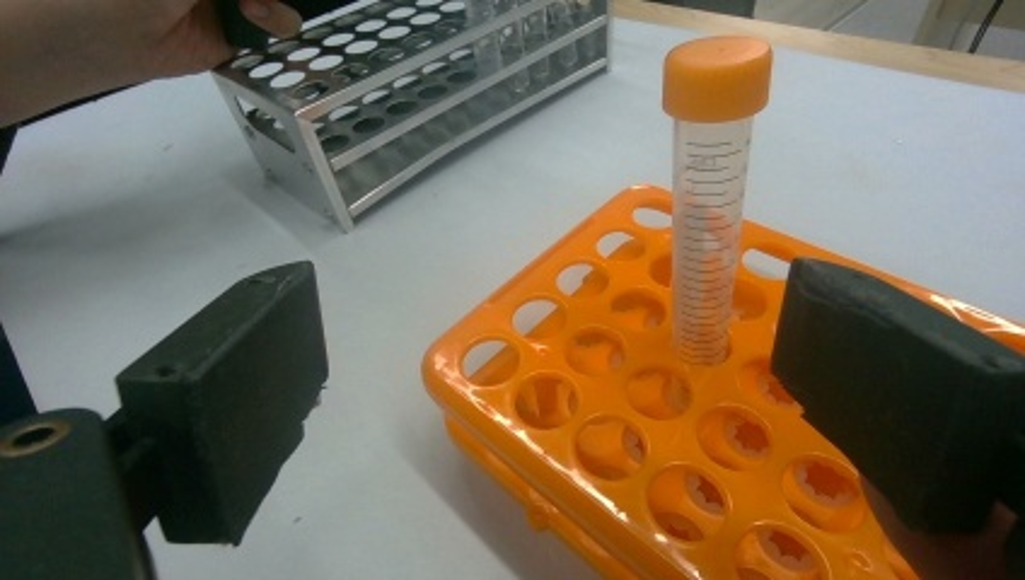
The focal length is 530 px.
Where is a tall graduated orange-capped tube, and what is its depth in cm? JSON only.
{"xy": [721, 66], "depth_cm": 10.1}
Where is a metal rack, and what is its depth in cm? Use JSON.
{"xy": [400, 102], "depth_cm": 30.4}
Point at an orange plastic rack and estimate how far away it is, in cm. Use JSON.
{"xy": [661, 457], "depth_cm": 13.2}
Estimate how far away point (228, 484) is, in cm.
6.8
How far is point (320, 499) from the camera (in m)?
0.186
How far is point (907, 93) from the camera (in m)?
0.334
